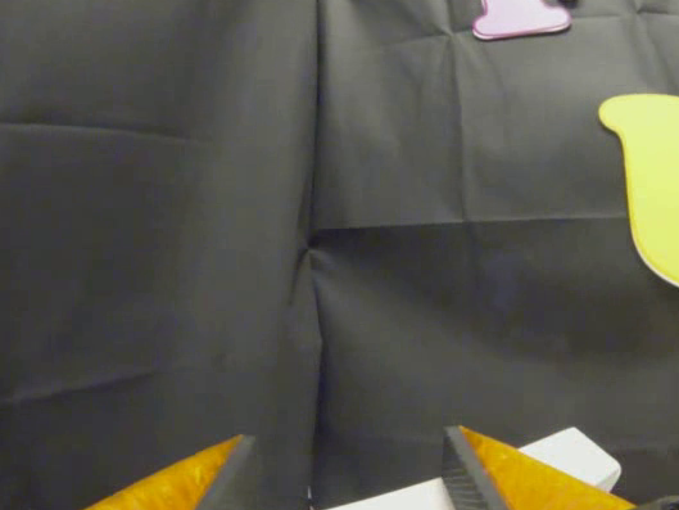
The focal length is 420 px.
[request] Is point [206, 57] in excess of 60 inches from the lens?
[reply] no
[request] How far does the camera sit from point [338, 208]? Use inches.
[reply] 30.2 inches
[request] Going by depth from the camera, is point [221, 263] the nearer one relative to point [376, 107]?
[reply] yes
